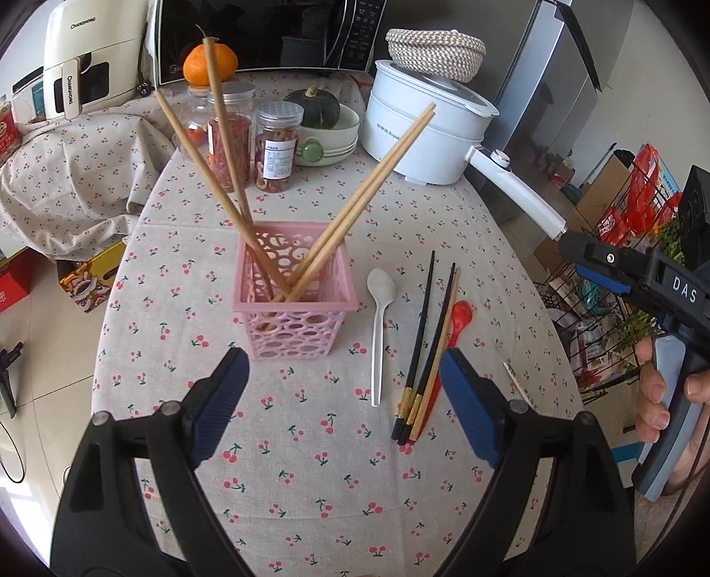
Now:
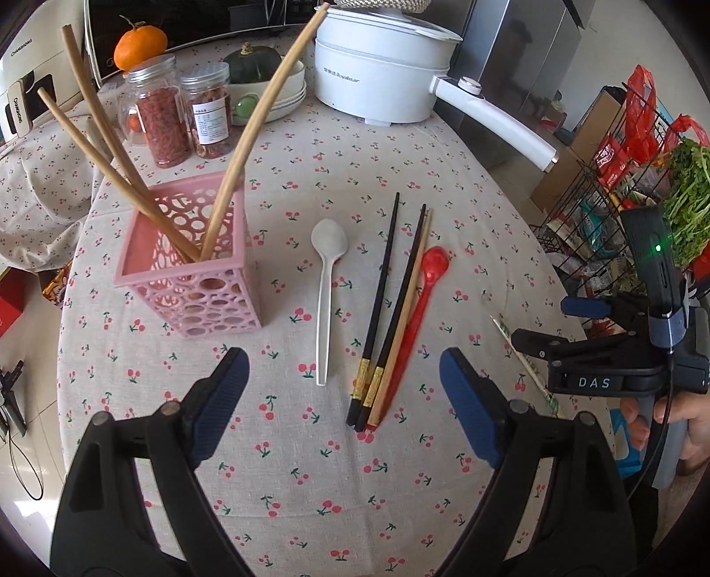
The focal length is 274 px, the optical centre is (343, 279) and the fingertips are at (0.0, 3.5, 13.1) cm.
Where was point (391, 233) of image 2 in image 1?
[428, 286]
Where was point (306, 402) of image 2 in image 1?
[361, 420]
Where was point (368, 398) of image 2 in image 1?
[410, 418]
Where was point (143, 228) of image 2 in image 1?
[246, 259]
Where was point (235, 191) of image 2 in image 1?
[340, 245]
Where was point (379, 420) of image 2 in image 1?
[417, 436]
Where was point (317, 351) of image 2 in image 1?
[373, 379]
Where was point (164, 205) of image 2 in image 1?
[261, 240]
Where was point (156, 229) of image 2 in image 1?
[254, 261]
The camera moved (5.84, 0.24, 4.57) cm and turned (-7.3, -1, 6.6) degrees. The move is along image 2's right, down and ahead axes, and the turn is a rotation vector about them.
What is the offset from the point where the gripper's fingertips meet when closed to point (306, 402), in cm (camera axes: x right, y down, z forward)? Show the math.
Match in image 1: (361, 420)
Lens distortion: too large to triangulate
Estimated depth ≈ 18.3 cm
Right of the camera ≈ -2.6 cm
Down from the camera ≈ 9.0 cm
From the fingertips = (right, down, depth) - fingertips = (-2.6, 9.0, 18.3) - (0.0, 3.5, 13.1) = (-2.6, 5.5, 5.2) cm
Between the fingers? no
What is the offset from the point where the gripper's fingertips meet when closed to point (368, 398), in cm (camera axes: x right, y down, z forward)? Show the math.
Match in image 1: (410, 418)
Lens distortion: too large to triangulate
Estimated depth ≈ 18.4 cm
Right of the camera ≈ 1.8 cm
Down from the camera ≈ 8.7 cm
From the fingertips = (right, down, depth) - fingertips = (1.8, 8.7, 18.4) - (0.0, 3.5, 13.1) = (1.8, 5.2, 5.3) cm
Between the fingers? no
